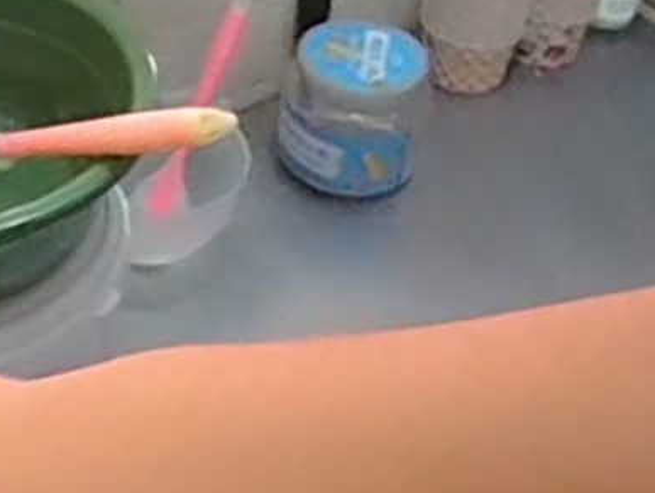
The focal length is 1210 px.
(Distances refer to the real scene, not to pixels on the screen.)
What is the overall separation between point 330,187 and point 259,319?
0.438ft

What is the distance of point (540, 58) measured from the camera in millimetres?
1009

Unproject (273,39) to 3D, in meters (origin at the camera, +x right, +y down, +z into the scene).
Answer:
(-0.040, -0.153, 0.890)

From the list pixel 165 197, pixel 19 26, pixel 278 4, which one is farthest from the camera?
pixel 278 4

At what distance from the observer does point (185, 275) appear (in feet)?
2.694

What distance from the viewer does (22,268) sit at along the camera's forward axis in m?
0.655

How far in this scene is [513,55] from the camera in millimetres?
990

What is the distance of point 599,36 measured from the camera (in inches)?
41.35

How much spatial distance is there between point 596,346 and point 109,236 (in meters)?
0.536

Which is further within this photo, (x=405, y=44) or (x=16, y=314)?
(x=405, y=44)

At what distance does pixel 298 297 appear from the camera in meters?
0.927

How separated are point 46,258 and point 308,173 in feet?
0.863

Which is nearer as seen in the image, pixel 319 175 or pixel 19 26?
pixel 19 26

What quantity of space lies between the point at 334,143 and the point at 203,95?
9.8 centimetres

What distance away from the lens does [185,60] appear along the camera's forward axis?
840mm

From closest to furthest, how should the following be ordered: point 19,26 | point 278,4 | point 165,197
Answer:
point 19,26 < point 165,197 < point 278,4

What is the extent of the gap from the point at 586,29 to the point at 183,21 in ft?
1.210

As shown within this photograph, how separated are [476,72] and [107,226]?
39.8 centimetres

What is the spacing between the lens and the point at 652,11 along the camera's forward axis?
1070 mm

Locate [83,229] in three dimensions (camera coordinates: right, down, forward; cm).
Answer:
(-13.6, -0.9, 66.9)

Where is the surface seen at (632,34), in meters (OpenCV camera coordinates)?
(0.268, -0.187, 1.065)

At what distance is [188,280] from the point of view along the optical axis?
82.5 centimetres
